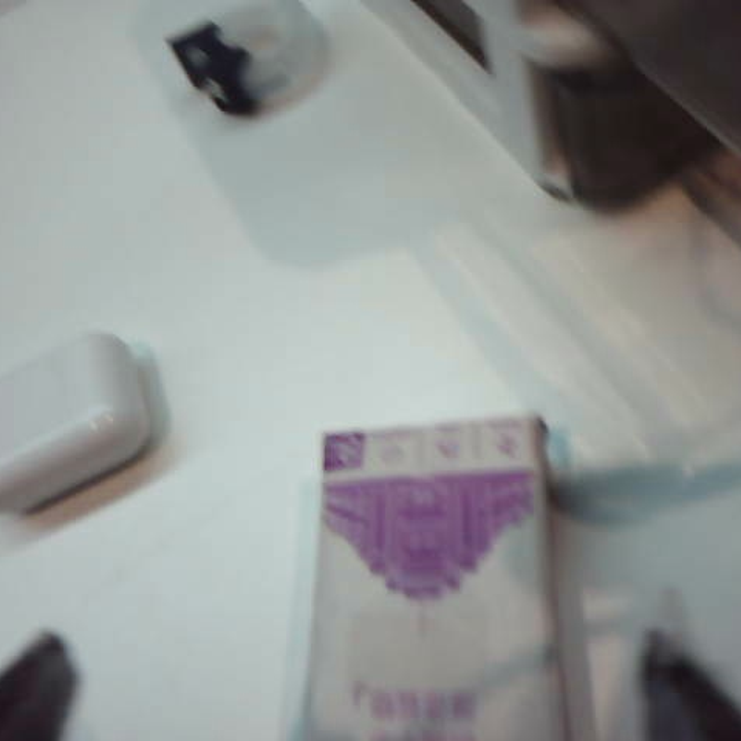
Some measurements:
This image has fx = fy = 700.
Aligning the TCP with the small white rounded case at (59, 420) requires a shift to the left.
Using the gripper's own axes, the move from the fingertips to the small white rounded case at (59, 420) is 9.4 centimeters left, 2.9 centimeters down and 10.2 centimeters forward.
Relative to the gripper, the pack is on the right.
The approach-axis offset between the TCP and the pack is 3.6 centimeters.
